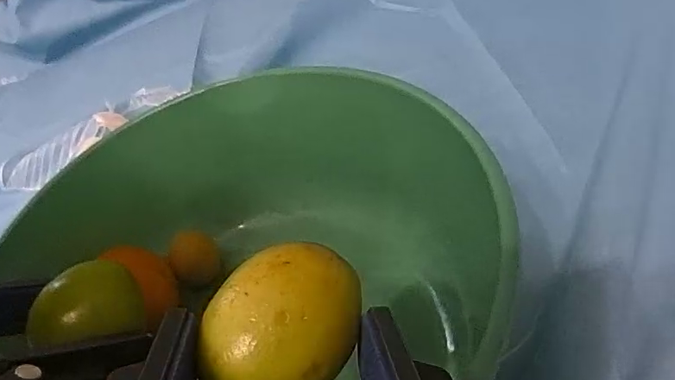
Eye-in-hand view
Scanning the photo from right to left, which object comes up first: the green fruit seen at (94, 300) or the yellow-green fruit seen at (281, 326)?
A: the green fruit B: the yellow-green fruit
B
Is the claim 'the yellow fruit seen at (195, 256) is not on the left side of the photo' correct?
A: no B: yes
A
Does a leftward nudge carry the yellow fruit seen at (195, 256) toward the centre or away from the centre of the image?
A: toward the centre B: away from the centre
B
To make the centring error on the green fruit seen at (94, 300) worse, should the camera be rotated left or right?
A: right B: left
A
